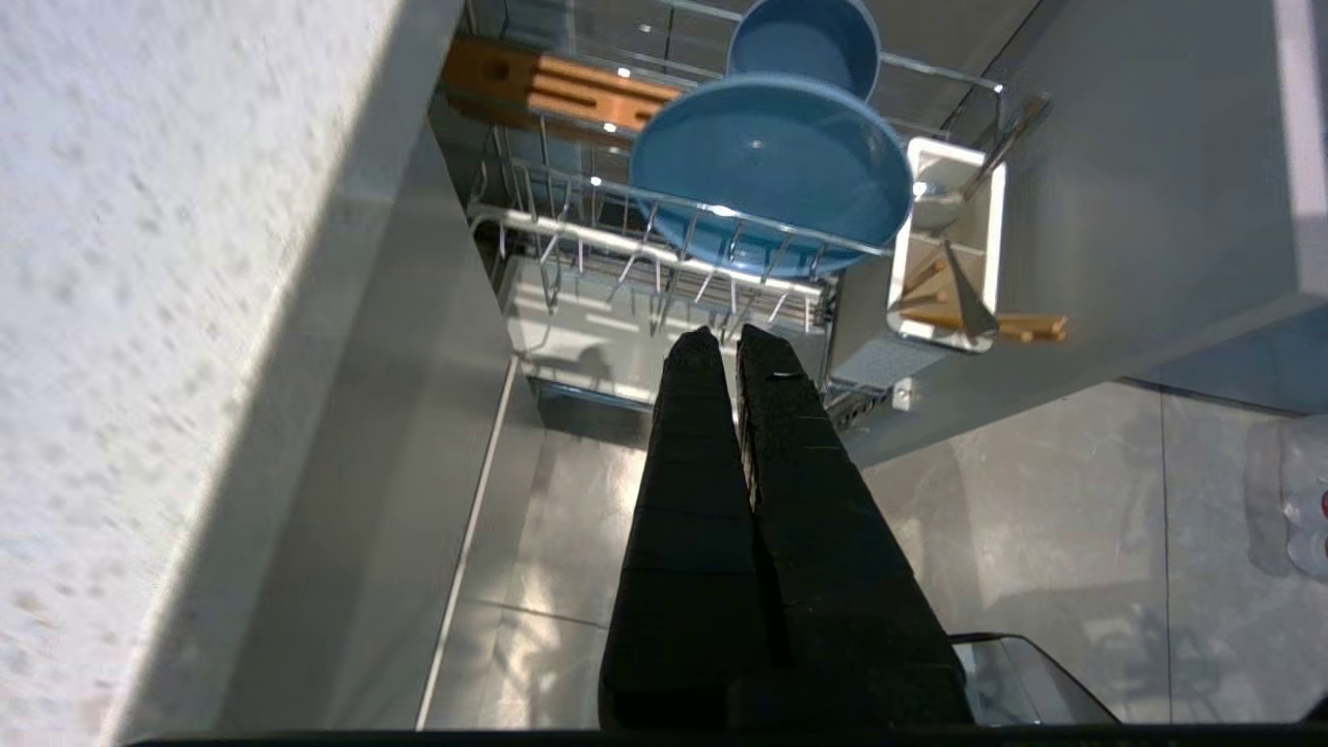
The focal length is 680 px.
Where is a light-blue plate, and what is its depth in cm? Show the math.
Pixel: (768, 146)
Endpoints: (658, 192), (897, 142)
Apparent size = √((897 − 658)² + (192 − 142)²) = 244 px
Physical size ≈ 16.3 cm
Distance = focal length × physical size ÷ apparent size = 680 × 16.3 ÷ 244 = 45.4 cm
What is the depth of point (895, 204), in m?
0.44
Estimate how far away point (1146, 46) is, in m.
0.39
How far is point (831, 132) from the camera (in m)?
0.41
